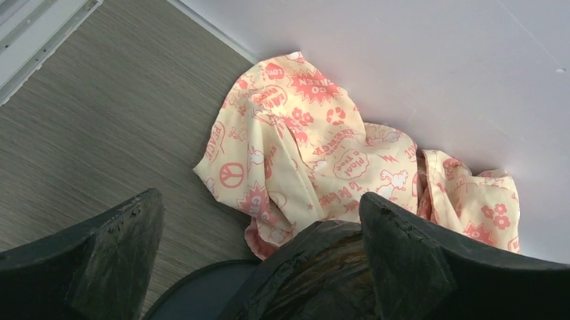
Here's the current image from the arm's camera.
Q1. In this image, how far are the gripper's fingertips from the cloth near (x=297, y=157)?
1. 0.347 m
2. 0.223 m
A1. 2

